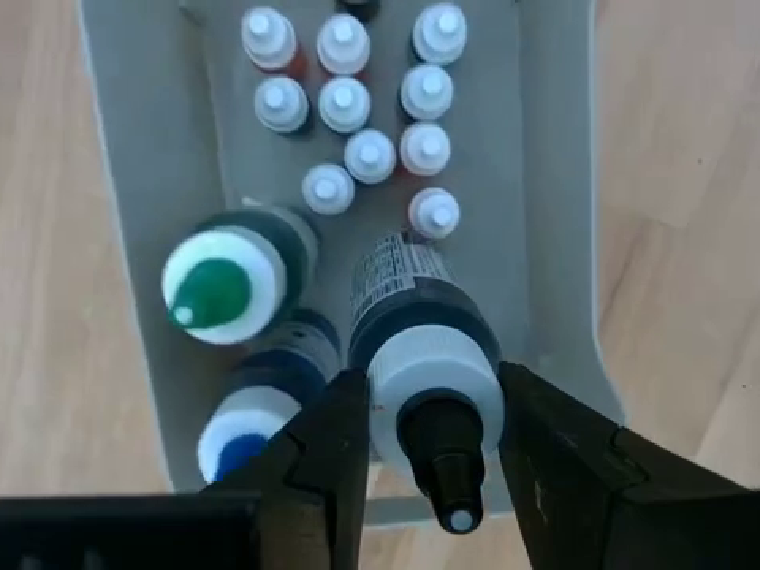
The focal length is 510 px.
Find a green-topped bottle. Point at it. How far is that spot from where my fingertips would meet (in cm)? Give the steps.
Where the fingertips would meet: at (427, 379), depth ≈ 11.0 cm
Green-topped bottle: at (220, 288), depth ≈ 11.4 cm
Ahead = object depth - fingertip depth = 11.4 - 11.0 = 0.4 cm
Right of the fingertips ≈ -4.5 cm
Down from the fingertips ≈ -1.9 cm
Straight-line distance = √(ahead² + right² + down²) = √(0.4² + (-4.5)² + (-1.9)²) = 4.9 cm
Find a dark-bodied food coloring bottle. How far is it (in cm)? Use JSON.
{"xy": [406, 301], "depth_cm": 11.3}
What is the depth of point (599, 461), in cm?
6.6
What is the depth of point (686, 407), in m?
0.24
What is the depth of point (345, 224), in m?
0.21
